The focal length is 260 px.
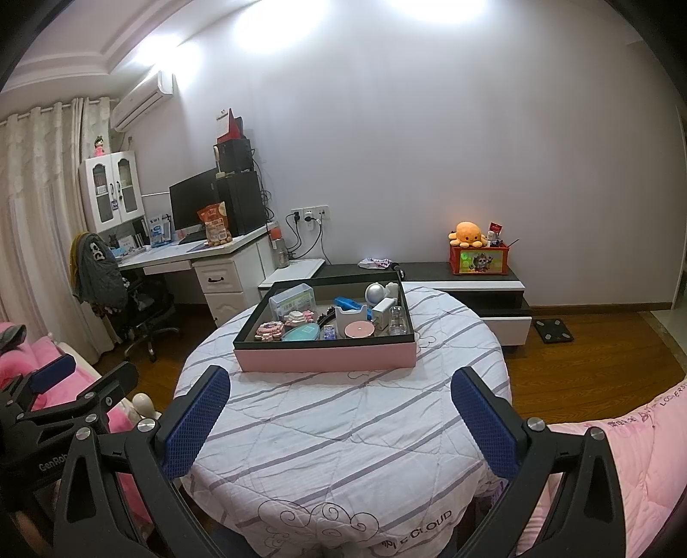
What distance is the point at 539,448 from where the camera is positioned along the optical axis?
0.05 metres

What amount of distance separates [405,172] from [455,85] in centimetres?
65.8

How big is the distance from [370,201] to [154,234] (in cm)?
194.6

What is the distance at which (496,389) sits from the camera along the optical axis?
29.7 cm

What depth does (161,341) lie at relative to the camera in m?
1.86

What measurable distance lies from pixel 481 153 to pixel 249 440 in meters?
1.64

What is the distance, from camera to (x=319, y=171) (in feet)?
4.88

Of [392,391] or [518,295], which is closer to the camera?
[392,391]

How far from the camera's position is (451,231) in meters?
1.46

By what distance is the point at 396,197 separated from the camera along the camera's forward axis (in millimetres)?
1455

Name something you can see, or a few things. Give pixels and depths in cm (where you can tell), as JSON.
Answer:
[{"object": "round pink lid", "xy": [357, 329], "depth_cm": 38.7}, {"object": "clear case", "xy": [291, 300]}, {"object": "flat pink box", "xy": [326, 358], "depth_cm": 38.1}, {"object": "round table", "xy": [344, 434], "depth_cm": 28.3}, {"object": "shiny silver ball", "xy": [375, 294], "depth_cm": 52.3}]

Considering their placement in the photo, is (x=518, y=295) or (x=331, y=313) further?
(x=518, y=295)

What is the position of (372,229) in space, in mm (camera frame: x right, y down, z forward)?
(203, -391, 1578)

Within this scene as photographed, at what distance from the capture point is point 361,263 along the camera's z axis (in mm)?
1613

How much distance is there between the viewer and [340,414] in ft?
1.03

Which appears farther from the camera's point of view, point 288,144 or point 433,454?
point 288,144

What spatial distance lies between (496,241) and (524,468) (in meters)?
1.57

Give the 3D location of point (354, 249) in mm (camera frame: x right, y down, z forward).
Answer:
(102, -281, 1663)
